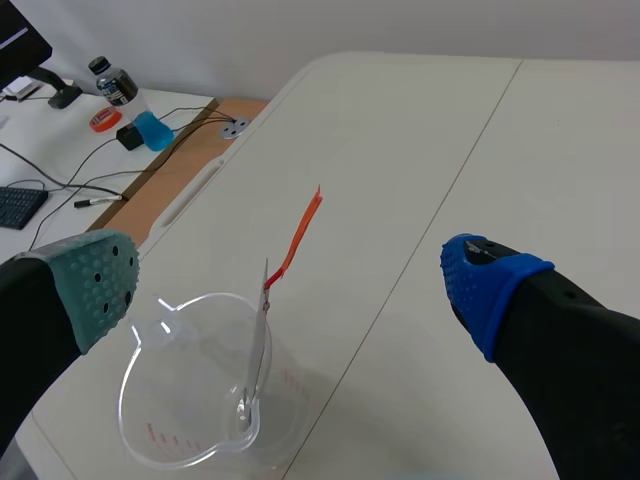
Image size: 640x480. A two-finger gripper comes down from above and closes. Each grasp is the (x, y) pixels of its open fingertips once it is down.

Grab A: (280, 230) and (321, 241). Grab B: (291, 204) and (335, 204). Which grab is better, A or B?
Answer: A

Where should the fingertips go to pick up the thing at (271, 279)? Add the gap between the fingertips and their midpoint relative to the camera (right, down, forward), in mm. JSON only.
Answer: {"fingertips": [[275, 259], [306, 261]], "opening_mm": 31, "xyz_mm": [-31, 20, 343]}

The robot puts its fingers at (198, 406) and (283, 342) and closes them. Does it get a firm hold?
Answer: No

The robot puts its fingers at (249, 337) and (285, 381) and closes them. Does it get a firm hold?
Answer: Yes

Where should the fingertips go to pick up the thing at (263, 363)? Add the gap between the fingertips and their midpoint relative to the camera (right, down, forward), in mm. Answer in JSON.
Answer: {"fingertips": [[195, 446], [294, 319]], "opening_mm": 86, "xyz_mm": [-45, 81, 222]}

